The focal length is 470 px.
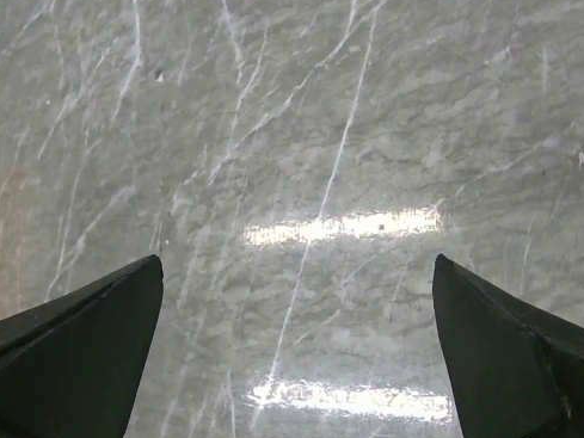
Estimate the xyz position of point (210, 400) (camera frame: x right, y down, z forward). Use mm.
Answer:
(-66, 147, 385)

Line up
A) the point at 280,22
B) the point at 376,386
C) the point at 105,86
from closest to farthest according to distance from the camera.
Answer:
1. the point at 376,386
2. the point at 280,22
3. the point at 105,86

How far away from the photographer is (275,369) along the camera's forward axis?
0.36 meters

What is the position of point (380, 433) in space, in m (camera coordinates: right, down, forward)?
(0.059, 0.143, 0.312)

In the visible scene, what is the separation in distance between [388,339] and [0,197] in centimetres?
50.3

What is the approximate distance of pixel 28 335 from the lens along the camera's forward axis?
3.44 inches

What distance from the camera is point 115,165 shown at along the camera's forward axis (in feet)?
1.55

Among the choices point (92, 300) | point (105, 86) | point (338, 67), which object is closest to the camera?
point (92, 300)

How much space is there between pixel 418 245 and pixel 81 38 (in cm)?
44.2

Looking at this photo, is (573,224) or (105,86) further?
(105,86)

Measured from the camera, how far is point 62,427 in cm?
9.4

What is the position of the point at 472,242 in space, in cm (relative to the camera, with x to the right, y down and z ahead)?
(11.5, 1.5, 29.3)

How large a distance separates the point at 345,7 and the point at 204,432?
356mm

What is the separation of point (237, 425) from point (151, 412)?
0.09 meters

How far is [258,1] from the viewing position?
401 mm

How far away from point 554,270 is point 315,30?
24.6cm

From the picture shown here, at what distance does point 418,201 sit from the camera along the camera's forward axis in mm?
313

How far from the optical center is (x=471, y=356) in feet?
0.36

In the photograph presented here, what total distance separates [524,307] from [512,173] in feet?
0.69

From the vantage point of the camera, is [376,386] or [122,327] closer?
[122,327]

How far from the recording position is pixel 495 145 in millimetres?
291

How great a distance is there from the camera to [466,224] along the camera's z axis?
0.971 ft

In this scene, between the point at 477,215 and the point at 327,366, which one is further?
the point at 327,366
